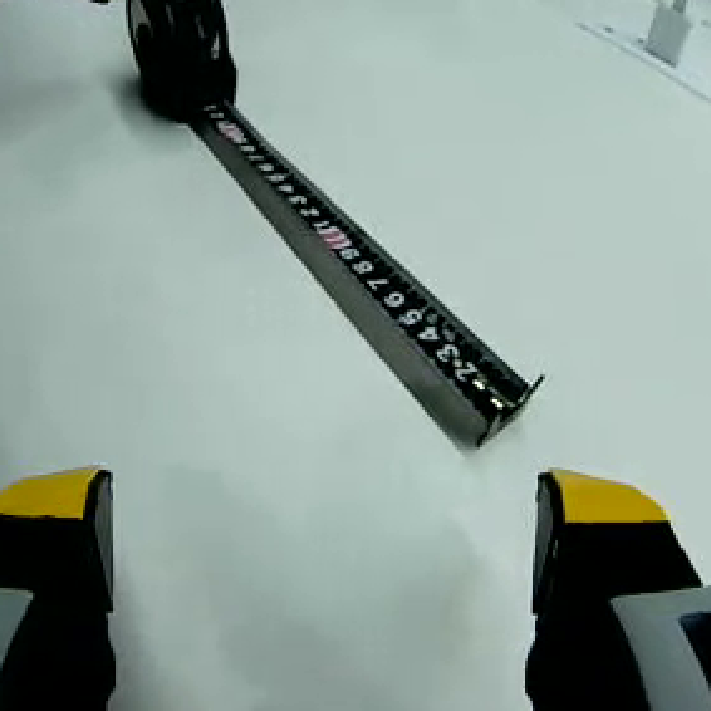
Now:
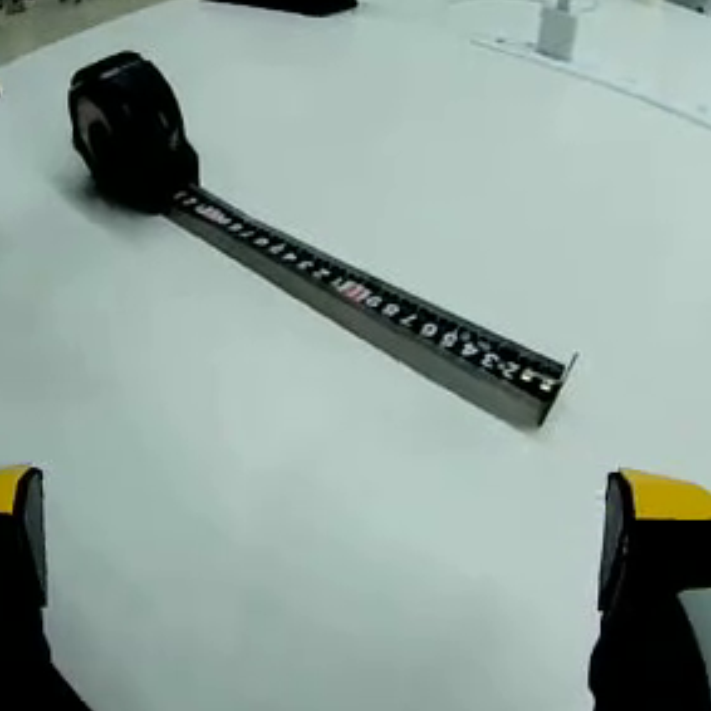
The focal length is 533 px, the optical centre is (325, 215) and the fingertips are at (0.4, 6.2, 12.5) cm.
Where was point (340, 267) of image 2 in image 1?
[331, 210]
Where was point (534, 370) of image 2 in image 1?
[492, 381]
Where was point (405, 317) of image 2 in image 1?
[375, 279]
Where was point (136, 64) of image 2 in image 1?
out of view
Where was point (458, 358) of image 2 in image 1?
[413, 340]
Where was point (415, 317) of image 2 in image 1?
[386, 282]
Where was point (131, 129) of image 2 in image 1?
[172, 34]
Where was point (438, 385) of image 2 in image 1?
[386, 364]
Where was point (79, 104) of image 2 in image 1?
[132, 3]
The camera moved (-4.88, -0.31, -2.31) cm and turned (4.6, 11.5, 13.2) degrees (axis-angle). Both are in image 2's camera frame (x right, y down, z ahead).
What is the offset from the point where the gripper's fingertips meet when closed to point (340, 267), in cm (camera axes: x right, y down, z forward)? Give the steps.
Match in image 1: (331, 210)
Lens distortion: small
Corrected for the turn = (331, 210) rotated by (-4.6, -11.5, -13.2) degrees = (227, 264)
Shift in x = 227 - 340 = -113 px
Pixels from centre = 227 - 325 = -98 px
Depth = (focal length * move right - pixels from centre * move ahead) / shift = (533 * (-4.88) - (-98) * (-2.31)) / (-113) = (-2601.04 - 226.38) / (-113) = -2827.42 / (-113) = 25.0 cm
Right of the camera = (x - centre x) * depth / focal length = (340 - 325) * 25.0 / 533 = 0.7 cm
Down from the camera = (y - centre y) * depth / focal length = (267 - 215) * 25.0 / 533 = 2.4 cm
Offset = (right, down, depth) - fingertips = (0.7, 2.4, 25.0) - (0.4, 6.2, 12.5) = (0.3, -3.8, 12.5) cm
Between the fingers? no
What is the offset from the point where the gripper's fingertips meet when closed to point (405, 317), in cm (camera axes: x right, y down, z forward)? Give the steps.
Match in image 1: (375, 279)
Lens distortion: small
Corrected for the turn = (375, 279) rotated by (-4.6, -11.5, -13.2) degrees = (287, 322)
Shift in x = 287 - 405 = -118 px
Pixels from centre = 287 - 325 = -38 px
Depth = (focal length * move right - pixels from centre * move ahead) / shift = (533 * (-4.88) - (-38) * (-2.31)) / (-118) = (-2601.04 - 87.78) / (-118) = -2688.82 / (-118) = 22.8 cm
Right of the camera: about 3.5 cm
Down from the camera: about 4.5 cm
Offset = (right, down, depth) - fingertips = (3.5, 4.5, 22.8) - (0.4, 6.2, 12.5) = (3.1, -1.7, 10.3) cm
Between the fingers? no
